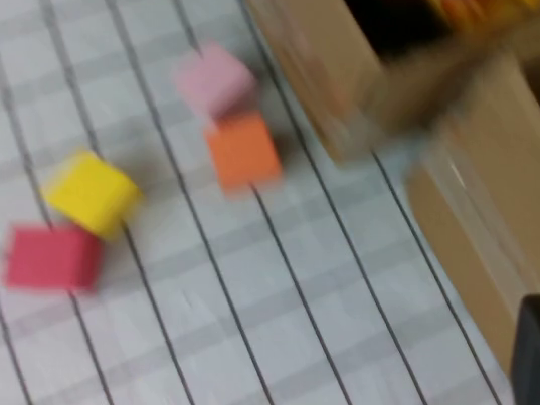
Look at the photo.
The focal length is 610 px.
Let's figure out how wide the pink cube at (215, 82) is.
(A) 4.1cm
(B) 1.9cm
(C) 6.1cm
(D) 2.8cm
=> A
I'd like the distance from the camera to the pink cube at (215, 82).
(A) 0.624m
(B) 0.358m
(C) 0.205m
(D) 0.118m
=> B
